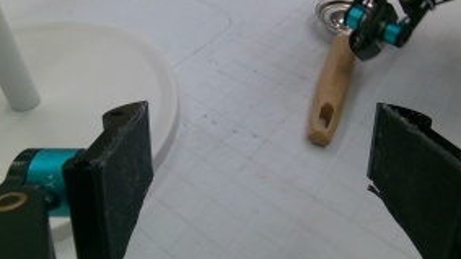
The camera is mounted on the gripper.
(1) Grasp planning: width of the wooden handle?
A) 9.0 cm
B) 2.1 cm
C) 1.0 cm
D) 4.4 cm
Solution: B
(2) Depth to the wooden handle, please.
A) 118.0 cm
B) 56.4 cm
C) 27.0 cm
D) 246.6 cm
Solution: C
